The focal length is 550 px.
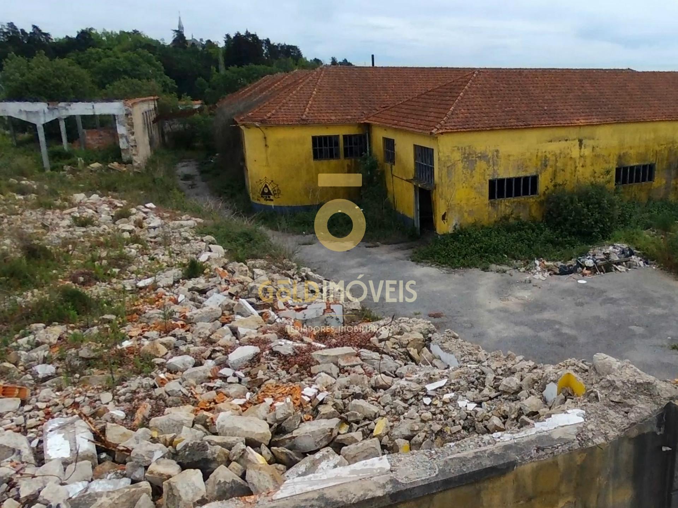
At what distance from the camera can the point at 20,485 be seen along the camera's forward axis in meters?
4.30

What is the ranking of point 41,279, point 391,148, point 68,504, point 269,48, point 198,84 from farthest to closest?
1. point 269,48
2. point 198,84
3. point 391,148
4. point 41,279
5. point 68,504

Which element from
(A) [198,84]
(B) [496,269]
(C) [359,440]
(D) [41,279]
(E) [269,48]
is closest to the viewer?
(C) [359,440]

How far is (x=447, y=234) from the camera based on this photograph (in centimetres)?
1385

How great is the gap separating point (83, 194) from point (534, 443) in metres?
14.5

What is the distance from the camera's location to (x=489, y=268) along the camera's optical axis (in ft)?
41.1

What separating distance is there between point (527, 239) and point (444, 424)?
929 centimetres

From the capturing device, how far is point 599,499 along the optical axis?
463 cm

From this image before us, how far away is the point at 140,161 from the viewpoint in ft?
69.3

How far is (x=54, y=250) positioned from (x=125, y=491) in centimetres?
766

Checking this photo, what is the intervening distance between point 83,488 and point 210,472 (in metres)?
0.99

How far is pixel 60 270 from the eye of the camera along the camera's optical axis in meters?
9.67

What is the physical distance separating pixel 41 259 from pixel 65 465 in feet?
21.2

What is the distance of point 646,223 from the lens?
14.7 metres

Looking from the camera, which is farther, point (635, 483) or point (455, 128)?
point (455, 128)

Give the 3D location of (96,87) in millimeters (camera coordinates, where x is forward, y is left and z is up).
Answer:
(30062, 13365, 9199)

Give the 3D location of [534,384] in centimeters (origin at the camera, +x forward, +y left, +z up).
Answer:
(603, -216, -144)

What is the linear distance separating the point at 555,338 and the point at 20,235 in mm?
10211

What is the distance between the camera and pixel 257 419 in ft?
16.8

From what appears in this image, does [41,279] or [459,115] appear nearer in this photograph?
[41,279]

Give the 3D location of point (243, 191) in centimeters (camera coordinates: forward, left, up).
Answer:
(2058, 360, 238)

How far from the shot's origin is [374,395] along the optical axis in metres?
5.86

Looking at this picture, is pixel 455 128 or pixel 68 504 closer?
pixel 68 504
